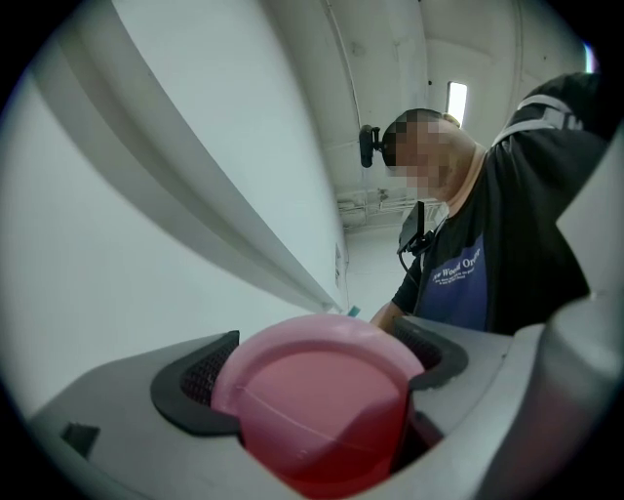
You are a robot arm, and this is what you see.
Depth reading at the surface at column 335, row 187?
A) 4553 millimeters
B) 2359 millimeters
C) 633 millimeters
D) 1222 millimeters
B
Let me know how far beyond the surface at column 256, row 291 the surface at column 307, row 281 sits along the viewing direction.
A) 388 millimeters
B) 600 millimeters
A
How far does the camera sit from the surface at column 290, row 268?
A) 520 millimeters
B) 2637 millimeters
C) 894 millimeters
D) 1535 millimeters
C
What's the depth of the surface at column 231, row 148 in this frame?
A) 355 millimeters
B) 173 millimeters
A
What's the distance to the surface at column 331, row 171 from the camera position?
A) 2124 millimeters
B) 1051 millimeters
A
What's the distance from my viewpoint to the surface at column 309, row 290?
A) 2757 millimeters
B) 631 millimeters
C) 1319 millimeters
C
